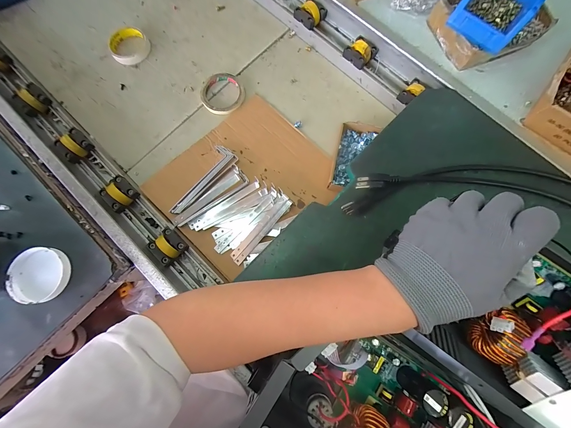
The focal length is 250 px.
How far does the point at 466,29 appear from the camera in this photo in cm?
43.6

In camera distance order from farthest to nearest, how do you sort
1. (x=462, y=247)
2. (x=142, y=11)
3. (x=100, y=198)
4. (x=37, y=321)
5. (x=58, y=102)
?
(x=142, y=11) → (x=58, y=102) → (x=100, y=198) → (x=37, y=321) → (x=462, y=247)

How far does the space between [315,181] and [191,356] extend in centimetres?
38.9

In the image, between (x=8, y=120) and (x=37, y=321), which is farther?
(x=8, y=120)

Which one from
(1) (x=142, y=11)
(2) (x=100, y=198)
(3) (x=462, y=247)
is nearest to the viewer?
(3) (x=462, y=247)

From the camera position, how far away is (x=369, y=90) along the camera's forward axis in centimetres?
55.7

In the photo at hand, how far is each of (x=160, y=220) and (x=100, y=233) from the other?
0.094 m

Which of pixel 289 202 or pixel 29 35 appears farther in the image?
pixel 29 35

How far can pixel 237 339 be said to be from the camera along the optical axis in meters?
0.212

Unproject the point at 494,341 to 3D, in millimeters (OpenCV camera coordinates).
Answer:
(220, 135, 262)

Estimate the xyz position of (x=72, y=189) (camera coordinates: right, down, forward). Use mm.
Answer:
(-372, -43, 434)

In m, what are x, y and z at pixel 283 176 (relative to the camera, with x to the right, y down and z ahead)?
(-0.004, -0.079, 0.527)

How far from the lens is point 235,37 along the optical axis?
599 millimetres

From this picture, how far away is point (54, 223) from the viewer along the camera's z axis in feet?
1.396

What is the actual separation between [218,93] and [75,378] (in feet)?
1.815

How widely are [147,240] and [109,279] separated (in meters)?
0.086

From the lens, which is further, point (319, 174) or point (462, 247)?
point (319, 174)

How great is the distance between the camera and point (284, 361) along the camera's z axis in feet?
0.767

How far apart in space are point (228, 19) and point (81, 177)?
49.0cm

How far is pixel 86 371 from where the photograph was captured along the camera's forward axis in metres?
0.184

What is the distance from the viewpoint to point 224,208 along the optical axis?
19.95 inches

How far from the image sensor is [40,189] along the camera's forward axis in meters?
0.442

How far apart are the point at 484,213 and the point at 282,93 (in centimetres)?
48.6
